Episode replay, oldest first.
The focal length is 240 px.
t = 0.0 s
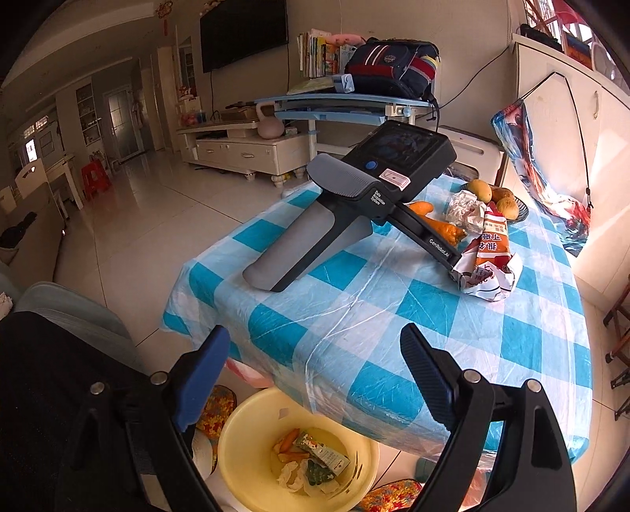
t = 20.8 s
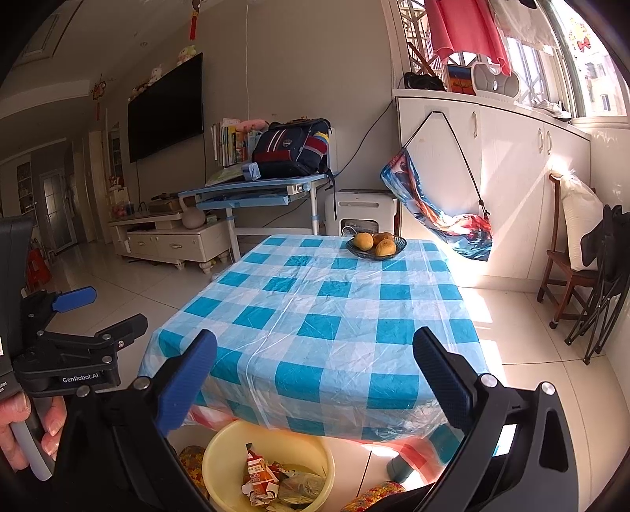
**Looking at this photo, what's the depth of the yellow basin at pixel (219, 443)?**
0.315 m

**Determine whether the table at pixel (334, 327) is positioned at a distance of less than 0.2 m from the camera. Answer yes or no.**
No

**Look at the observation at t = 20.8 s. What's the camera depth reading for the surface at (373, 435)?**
0.269 m

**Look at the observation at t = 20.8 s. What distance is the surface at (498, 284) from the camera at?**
1.049 m

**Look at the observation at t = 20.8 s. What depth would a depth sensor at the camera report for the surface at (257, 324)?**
0.351 m

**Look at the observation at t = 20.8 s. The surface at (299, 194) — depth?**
1.109 m

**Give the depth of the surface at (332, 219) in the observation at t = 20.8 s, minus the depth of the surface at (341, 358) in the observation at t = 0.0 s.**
1.039 m

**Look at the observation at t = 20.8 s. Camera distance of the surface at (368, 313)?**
0.360 m

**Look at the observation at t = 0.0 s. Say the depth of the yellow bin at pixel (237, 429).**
0.281 m

